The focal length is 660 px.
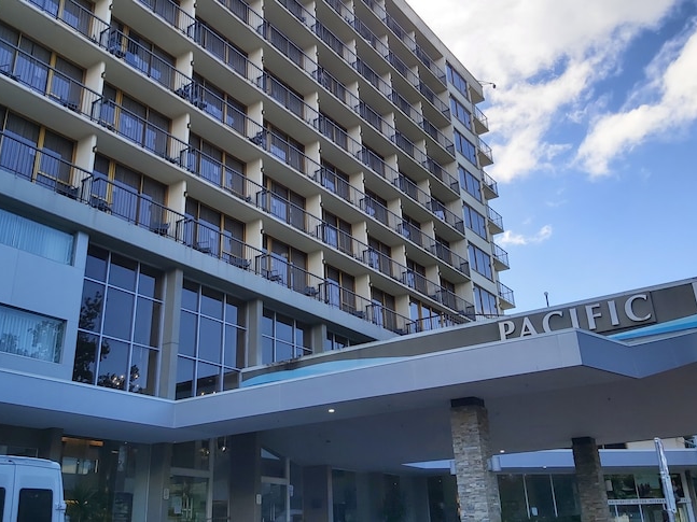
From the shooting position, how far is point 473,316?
38286 mm

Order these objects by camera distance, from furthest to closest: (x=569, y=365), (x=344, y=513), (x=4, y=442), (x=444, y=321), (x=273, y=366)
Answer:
(x=444, y=321), (x=344, y=513), (x=273, y=366), (x=4, y=442), (x=569, y=365)

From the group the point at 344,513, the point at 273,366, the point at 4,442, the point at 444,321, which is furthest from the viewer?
the point at 444,321

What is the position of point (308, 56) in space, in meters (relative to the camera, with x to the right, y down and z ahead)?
(-1.90, -9.70, 31.35)

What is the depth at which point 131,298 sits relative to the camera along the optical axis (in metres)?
19.6

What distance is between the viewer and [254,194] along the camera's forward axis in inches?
988

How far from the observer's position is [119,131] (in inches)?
823

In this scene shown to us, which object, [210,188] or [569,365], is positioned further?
[210,188]

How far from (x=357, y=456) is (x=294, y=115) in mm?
14223

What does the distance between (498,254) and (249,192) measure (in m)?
24.5

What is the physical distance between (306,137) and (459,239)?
14.3 m

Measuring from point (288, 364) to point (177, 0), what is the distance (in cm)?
1446

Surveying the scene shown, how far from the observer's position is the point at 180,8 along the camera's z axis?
24.4 meters

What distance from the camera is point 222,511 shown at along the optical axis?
67.5ft

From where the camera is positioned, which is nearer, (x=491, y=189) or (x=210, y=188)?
(x=210, y=188)

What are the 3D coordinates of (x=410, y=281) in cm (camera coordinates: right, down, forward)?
(316, 104, 3401)

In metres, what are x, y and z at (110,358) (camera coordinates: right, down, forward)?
(-6.80, 2.80, 18.54)

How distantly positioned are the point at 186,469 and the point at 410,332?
15342mm

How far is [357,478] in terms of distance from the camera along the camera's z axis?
29.7 metres

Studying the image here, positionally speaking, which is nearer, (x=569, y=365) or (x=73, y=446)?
(x=569, y=365)

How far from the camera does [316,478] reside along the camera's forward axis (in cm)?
2669

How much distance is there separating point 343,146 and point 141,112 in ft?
40.0

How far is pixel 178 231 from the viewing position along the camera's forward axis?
21.5m
